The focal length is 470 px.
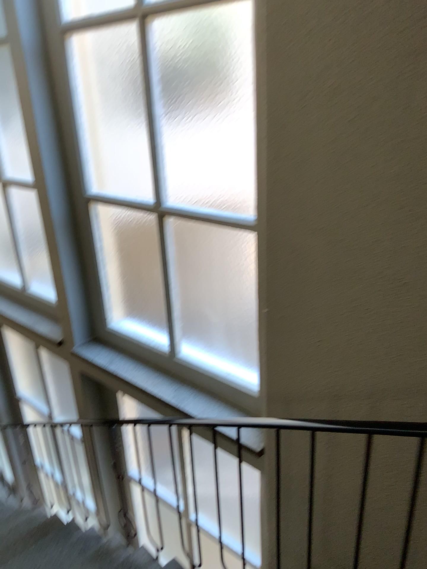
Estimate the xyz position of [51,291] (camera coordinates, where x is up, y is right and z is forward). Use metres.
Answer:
(-0.10, -1.21, 3.54)

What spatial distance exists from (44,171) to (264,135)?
5.34ft

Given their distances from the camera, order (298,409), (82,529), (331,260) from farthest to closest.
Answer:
1. (82,529)
2. (298,409)
3. (331,260)

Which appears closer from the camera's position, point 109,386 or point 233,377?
point 233,377

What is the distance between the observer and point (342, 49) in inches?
51.7

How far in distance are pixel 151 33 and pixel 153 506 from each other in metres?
2.40

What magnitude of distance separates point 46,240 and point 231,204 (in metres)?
1.39

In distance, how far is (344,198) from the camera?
4.75 ft

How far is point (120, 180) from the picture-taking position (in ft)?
8.83

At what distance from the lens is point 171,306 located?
260cm

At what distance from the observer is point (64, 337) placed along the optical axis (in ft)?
10.9

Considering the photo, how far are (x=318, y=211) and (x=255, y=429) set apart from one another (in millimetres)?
1026

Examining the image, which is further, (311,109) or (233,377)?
(233,377)

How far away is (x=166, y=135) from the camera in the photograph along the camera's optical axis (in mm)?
2291

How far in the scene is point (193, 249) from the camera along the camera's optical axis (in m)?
2.36

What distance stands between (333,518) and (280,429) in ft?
1.34

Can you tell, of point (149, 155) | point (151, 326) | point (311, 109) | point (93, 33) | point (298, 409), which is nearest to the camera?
point (311, 109)

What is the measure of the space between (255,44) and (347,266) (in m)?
0.77

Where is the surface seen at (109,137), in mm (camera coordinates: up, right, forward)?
(804, -593, 2699)

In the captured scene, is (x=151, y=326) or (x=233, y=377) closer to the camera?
(x=233, y=377)

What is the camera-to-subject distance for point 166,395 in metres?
2.54

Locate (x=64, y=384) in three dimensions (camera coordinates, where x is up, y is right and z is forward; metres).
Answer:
(-0.92, -1.28, 4.08)

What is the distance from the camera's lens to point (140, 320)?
124 inches
